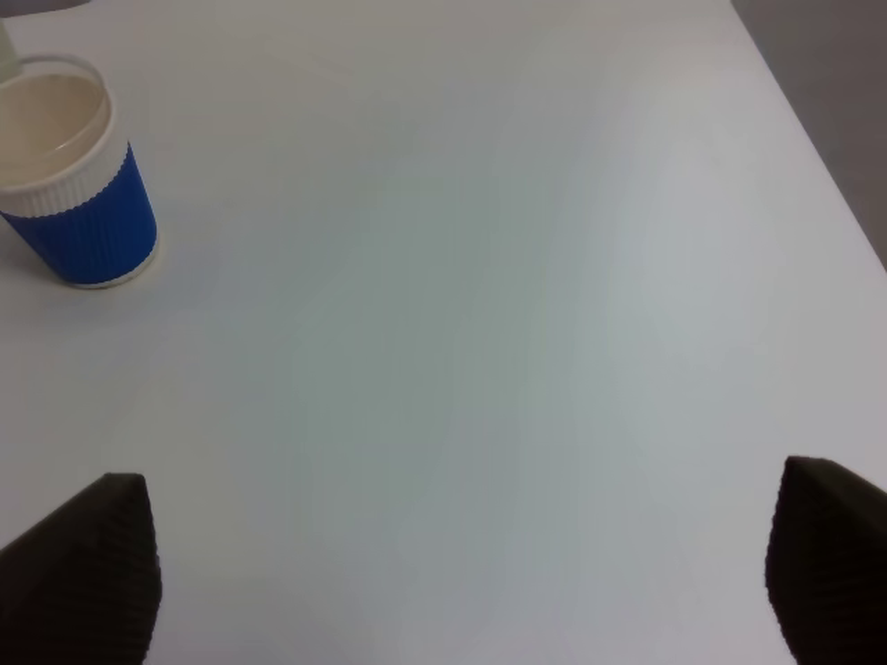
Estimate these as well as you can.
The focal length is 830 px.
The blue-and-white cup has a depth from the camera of 0.382 m.
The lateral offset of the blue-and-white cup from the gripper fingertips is 0.170 m to the left.
